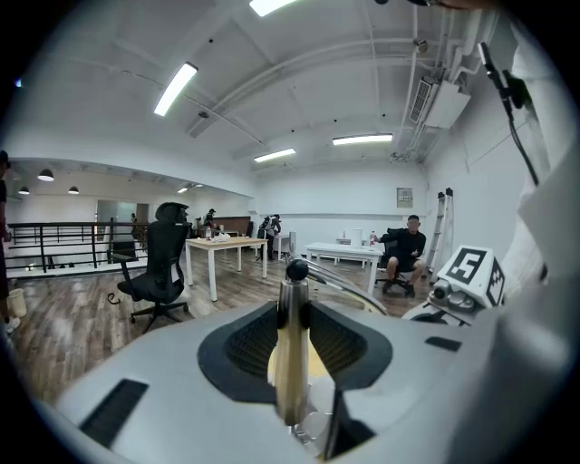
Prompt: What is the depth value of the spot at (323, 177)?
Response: Its depth is about 405.3 cm.

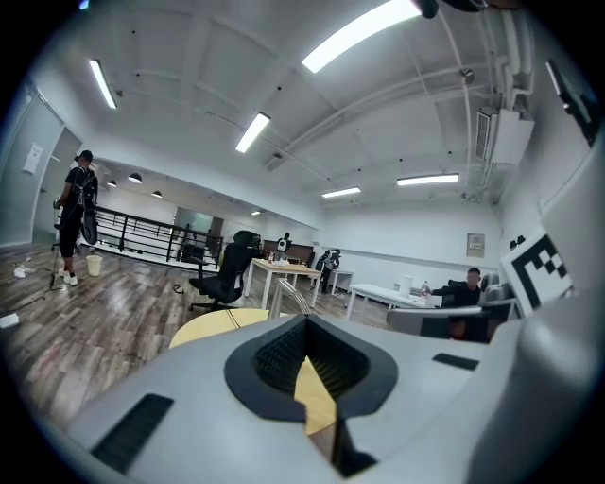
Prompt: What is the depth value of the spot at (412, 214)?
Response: Its depth is about 338.5 cm.

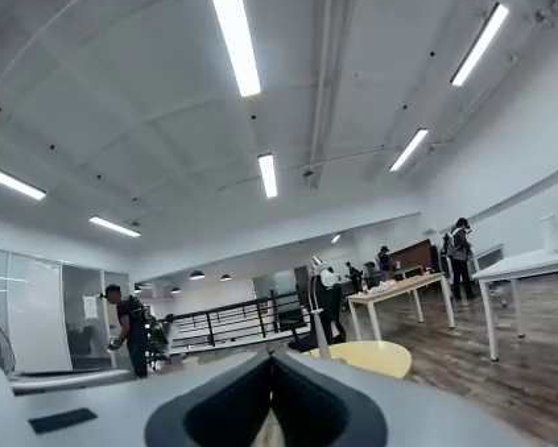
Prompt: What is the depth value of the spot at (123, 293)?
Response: Its depth is about 416.8 cm.

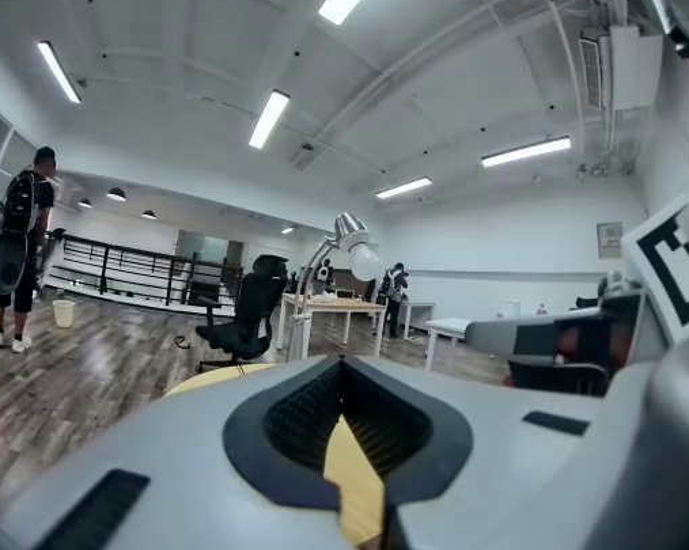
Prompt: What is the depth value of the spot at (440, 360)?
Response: Its depth is about 289.2 cm.

